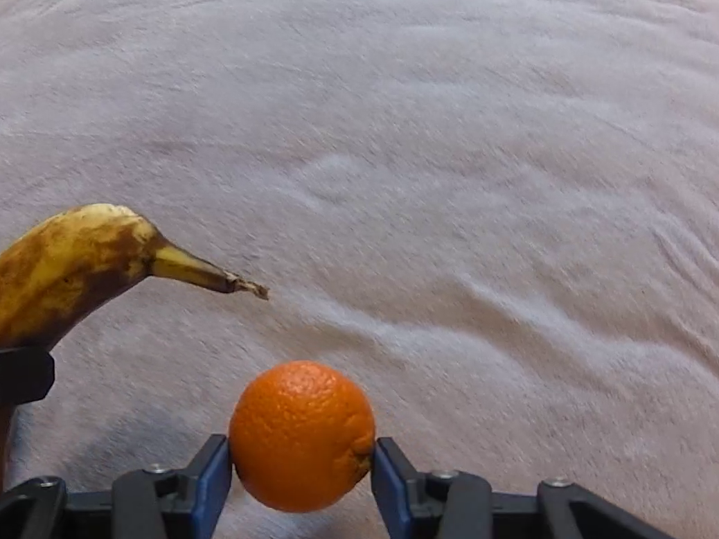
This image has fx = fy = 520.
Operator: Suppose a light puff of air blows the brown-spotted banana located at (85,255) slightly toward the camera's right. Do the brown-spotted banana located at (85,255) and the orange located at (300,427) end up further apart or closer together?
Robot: Closer together.
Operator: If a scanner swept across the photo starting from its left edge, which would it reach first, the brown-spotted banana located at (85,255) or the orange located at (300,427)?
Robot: The brown-spotted banana.
